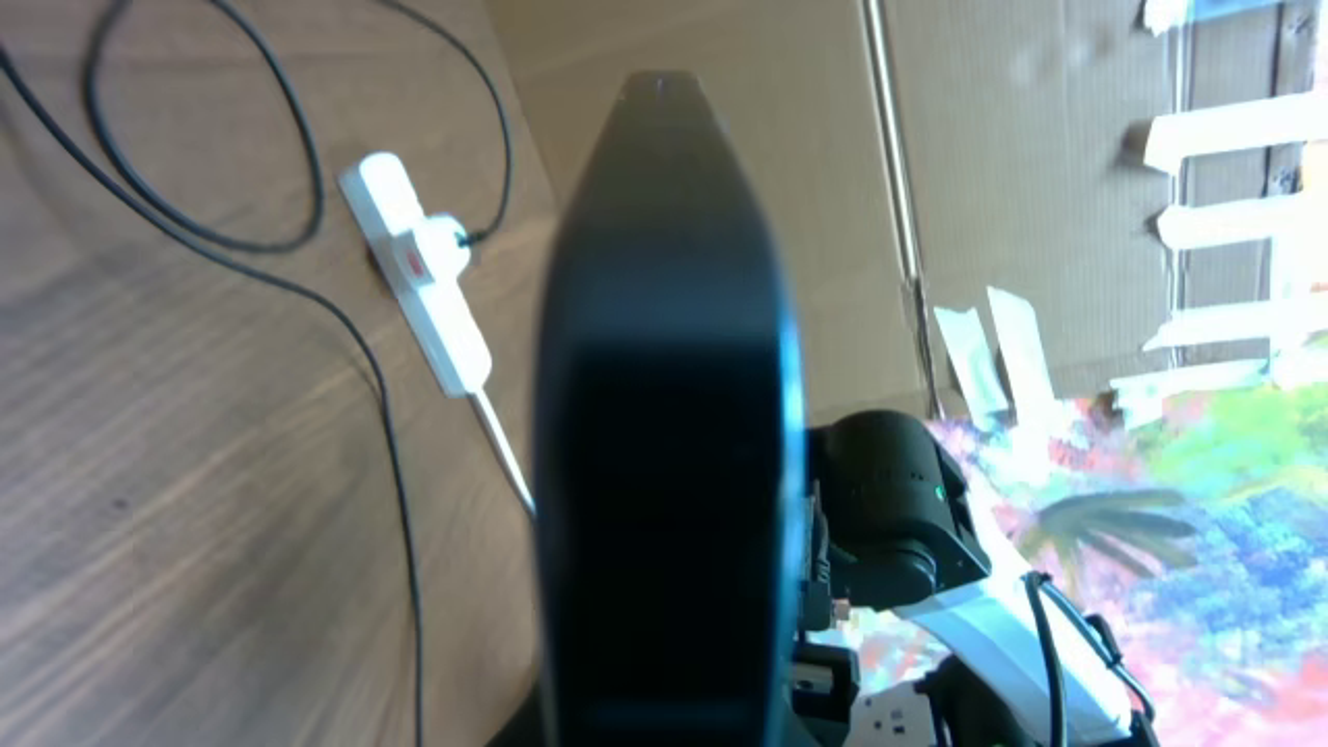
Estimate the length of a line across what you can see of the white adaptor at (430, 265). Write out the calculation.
Real size ≈ 20.7 cm
Edge pixels: (372, 154), (487, 375)
Size in the image = √((487 − 372)² + (375 − 154)²) = 249 px
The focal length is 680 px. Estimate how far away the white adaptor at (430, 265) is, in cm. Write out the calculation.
Distance from the camera = focal length × real size ÷ size in the image = 680 × 20.7 ÷ 249 = 56.5 cm
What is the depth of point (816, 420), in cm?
100.4
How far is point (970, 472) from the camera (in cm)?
101.2
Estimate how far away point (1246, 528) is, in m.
0.982
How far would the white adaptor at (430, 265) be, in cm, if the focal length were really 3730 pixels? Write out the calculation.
Distance from the camera = focal length × real size ÷ size in the image = 3730 × 20.7 ÷ 249 = 310.1 cm
